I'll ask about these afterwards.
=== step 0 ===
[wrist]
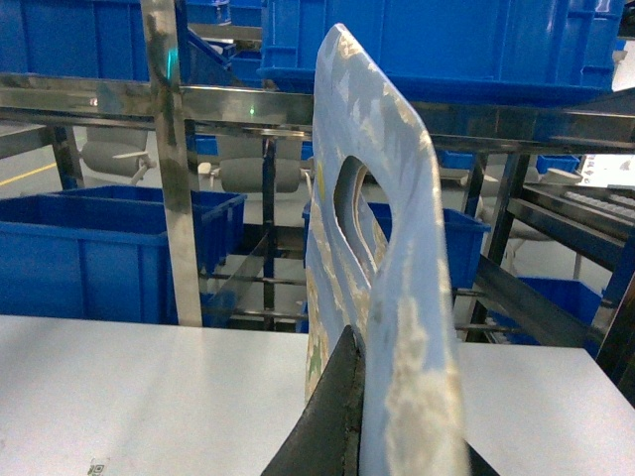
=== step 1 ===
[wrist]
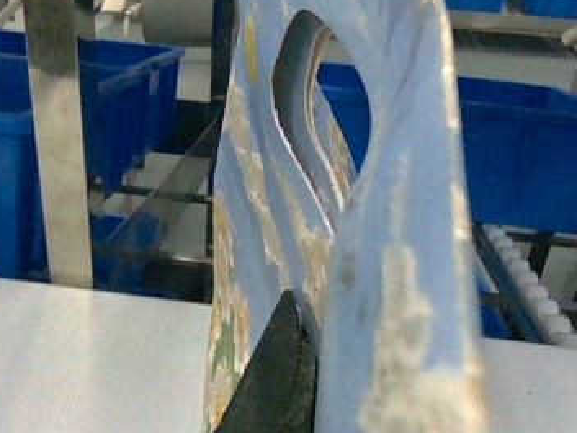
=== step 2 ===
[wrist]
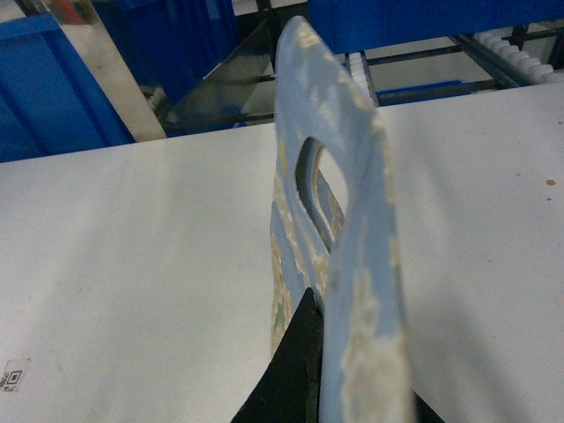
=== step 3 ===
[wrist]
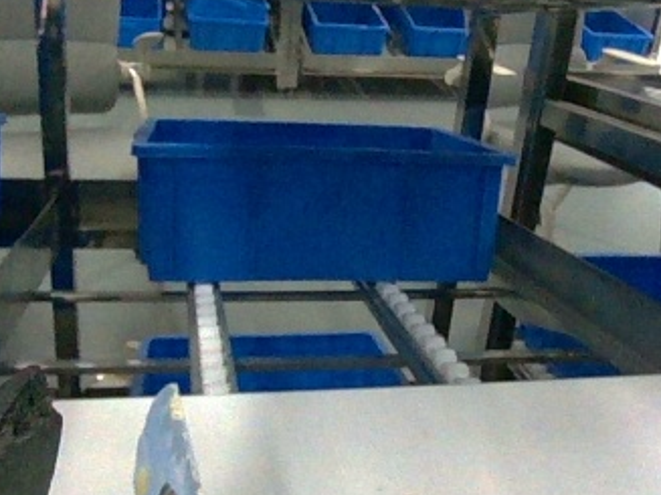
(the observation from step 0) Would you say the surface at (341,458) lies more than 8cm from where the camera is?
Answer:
no
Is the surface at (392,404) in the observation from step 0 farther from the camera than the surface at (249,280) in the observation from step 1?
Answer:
no
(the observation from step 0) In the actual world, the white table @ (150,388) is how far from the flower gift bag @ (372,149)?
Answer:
approximately 53cm
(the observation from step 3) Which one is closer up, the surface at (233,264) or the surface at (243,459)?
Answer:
the surface at (243,459)
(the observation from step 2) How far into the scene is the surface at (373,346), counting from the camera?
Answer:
approximately 6cm
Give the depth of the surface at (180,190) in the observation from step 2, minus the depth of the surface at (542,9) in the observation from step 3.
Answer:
-74cm
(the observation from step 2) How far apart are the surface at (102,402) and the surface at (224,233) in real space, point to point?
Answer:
approximately 13cm
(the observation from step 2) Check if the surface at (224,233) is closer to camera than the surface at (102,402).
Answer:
no
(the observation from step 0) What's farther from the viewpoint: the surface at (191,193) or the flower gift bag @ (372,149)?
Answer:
the surface at (191,193)
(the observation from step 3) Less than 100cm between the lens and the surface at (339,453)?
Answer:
yes
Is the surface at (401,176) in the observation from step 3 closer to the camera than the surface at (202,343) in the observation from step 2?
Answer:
no
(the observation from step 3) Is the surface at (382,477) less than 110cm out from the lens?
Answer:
yes
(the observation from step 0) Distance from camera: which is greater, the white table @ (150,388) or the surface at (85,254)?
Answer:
the surface at (85,254)
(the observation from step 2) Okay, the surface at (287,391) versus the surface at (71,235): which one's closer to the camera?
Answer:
the surface at (287,391)
